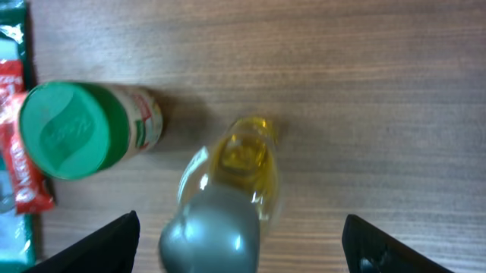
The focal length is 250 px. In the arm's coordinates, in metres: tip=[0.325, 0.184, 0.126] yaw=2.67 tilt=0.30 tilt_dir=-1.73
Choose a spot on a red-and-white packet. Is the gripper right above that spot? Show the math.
Red-and-white packet: at (34, 201)
Spot straight below the gripper: (255, 152)
Offset right in the picture ≈ -0.228 m
Offset up in the picture ≈ -0.055 m
Picture right, in the arm's axes = (cos(yaw), sin(yaw)) = (cos(2.67), sin(2.67)) = (-0.891, 0.454)
Picture up, in the arm's axes = (-sin(yaw), cos(yaw)) = (-0.454, -0.891)
Move = offset right × picture right + offset up × picture up = -0.228 × (-0.891, 0.454) + (-0.055) × (-0.454, -0.891) = (0.228, -0.055) m
Goal = tip + move = (0.325, 0.184) + (0.228, -0.055) = (0.553, 0.129) m
Length of the move = √(0.228² + (-0.055)²) = 0.235 m
Lined up (within 0.02 m)? 0.235 ≥ 0.02, so no
